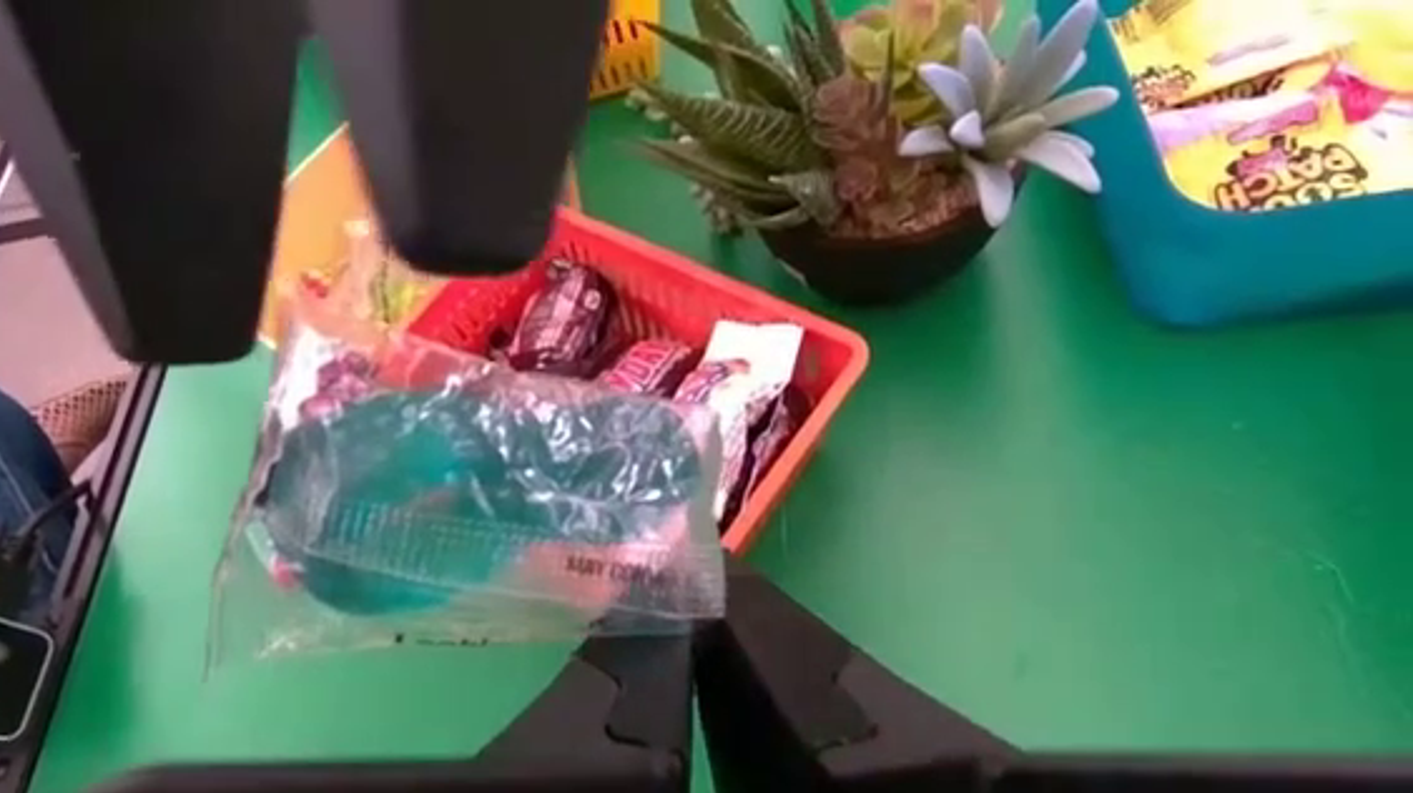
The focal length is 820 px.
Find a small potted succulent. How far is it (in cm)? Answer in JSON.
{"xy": [869, 134], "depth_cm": 24.0}
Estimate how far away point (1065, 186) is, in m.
0.32
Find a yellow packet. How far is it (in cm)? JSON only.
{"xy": [1288, 161], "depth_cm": 27.2}
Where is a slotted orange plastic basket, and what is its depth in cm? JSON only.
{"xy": [678, 297], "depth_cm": 29.1}
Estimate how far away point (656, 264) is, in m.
0.28
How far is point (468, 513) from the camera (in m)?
0.09
